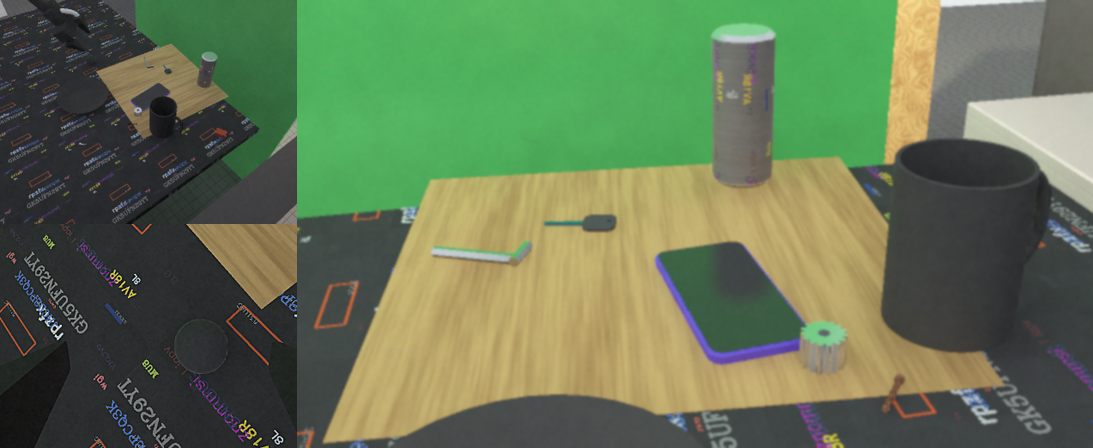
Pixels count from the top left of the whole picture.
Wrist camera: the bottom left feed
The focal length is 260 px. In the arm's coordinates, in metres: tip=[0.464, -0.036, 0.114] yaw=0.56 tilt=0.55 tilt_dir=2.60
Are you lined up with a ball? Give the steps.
Ball: at (201, 346)
Where the gripper would land: (196, 349)
Gap right in the image ≈ 0.004 m
Gap up in the image ≈ 0.002 m
Image right, in the arm's axes = (cos(yaw), sin(yaw)) = (cos(0.56), sin(0.56)) = (0.847, 0.531)
Image up, in the arm's axes = (-sin(yaw), cos(yaw)) = (-0.531, 0.847)
Move = gap right · image right + gap up · image up = 0.004 · (0.847, 0.531) + 0.002 · (-0.531, 0.847) = (0.002, 0.004) m
Goal = tip + move = (0.464, -0.036) + (0.002, 0.004) = (0.466, -0.032) m
Length of the move = √(0.002² + 0.004²) = 0.004 m
Lined up (within 0.02 m)? 0.004 < 0.02, so yes
